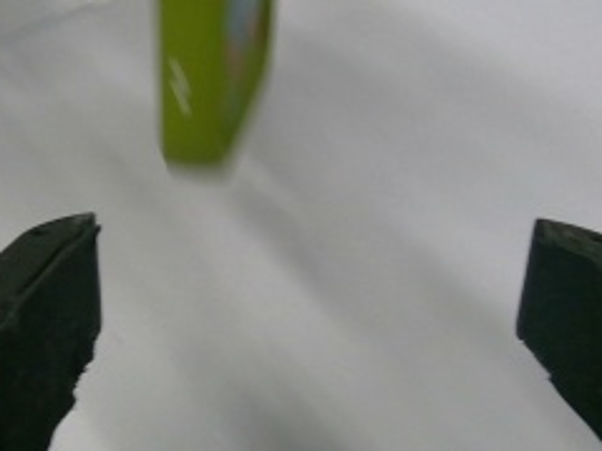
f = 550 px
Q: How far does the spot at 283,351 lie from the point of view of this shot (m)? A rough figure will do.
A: 0.17 meters
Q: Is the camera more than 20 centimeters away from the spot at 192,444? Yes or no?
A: no
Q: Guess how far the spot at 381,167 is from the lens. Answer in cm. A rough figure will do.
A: 21 centimeters
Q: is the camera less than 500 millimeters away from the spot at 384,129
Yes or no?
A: yes
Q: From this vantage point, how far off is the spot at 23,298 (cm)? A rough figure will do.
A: 7 centimeters
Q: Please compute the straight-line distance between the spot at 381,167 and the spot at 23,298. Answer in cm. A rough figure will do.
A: 16 centimeters
